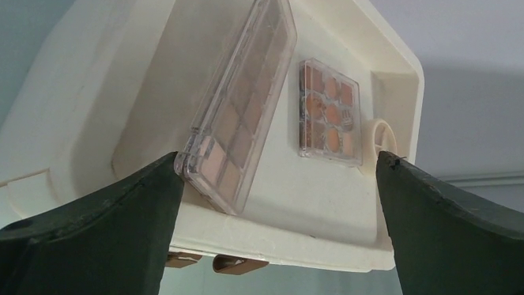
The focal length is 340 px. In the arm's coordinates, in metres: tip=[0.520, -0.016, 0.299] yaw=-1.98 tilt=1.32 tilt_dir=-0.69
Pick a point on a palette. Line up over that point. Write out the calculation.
Palette: at (329, 90)
Going straight down, the gripper lands at: (229, 169)
Error right in the image ≈ 0.085 m
Error up in the image ≈ 0.067 m
Image right, in the arm's axes = (cos(yaw), sin(yaw)) = (cos(-1.98), sin(-1.98)) = (-0.398, -0.917)
Image up, in the arm's axes = (-sin(yaw), cos(yaw)) = (0.917, -0.398)
Move = error right × image right + error up × image up = 0.085 × (-0.398, -0.917) + 0.067 × (0.917, -0.398) = (0.028, -0.105) m
Goal = tip + move = (0.520, -0.016) + (0.028, -0.105) = (0.548, -0.121) m
Length of the move = √(0.028² + (-0.105)²) = 0.109 m
Lined up to begin with (within 0.02 m)? 0.109 ≥ 0.02, so no
